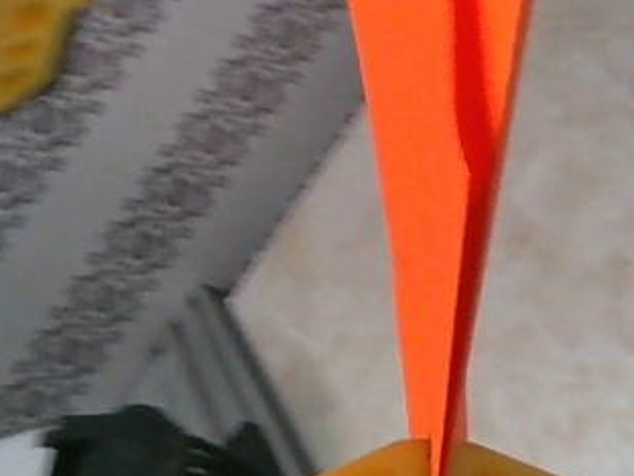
The spot at (279, 212) sits 792 mm from the camera.
Comparing the spot at (511, 350) with the spot at (66, 304), the object at greater depth is the spot at (66, 304).
Measured from the camera, the closer of the spot at (330, 346) and the spot at (315, 37) is the spot at (330, 346).
Looking through the camera, the spot at (311, 306) is about 624 mm away.
The photo places the spot at (224, 76) at a depth of 727 mm.
The estimated distance from the spot at (224, 76) to the spot at (279, 212) is 144 mm.
